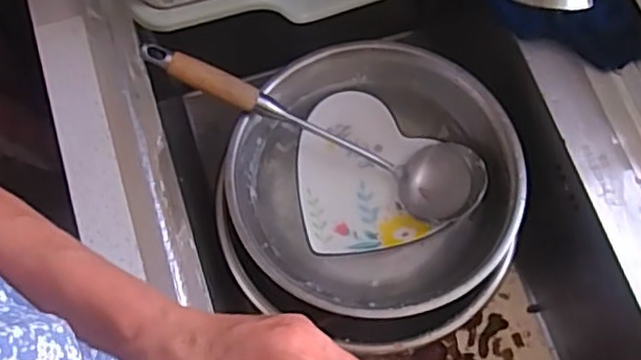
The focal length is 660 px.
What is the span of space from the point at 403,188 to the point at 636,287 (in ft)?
0.788

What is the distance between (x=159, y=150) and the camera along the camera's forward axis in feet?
1.974

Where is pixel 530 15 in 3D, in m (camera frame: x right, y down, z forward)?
(0.207, -0.162, 0.645)

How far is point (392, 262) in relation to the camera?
0.686 metres

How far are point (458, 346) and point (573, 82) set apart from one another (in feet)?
1.052

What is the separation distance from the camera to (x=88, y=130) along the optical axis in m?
0.605

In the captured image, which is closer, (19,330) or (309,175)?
(19,330)

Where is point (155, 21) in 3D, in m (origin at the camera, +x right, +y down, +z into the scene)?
(-0.150, -0.145, 0.597)

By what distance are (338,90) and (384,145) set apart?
0.081 meters

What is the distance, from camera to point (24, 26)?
2.619 ft

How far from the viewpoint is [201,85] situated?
635 mm

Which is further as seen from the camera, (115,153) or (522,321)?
(522,321)

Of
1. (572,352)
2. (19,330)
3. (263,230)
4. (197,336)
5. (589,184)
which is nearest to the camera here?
(19,330)

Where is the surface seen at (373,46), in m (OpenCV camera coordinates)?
(0.056, -0.142, 0.695)

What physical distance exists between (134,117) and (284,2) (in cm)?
18.2

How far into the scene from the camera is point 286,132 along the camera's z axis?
0.721 metres

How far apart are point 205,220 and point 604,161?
1.507 feet

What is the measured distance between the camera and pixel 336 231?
692 mm

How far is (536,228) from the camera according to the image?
0.875 metres

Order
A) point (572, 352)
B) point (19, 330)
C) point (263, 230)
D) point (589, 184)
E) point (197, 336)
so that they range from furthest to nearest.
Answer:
point (572, 352) > point (263, 230) > point (589, 184) > point (197, 336) > point (19, 330)

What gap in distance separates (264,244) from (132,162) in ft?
0.495

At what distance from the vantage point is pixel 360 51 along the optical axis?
2.291ft
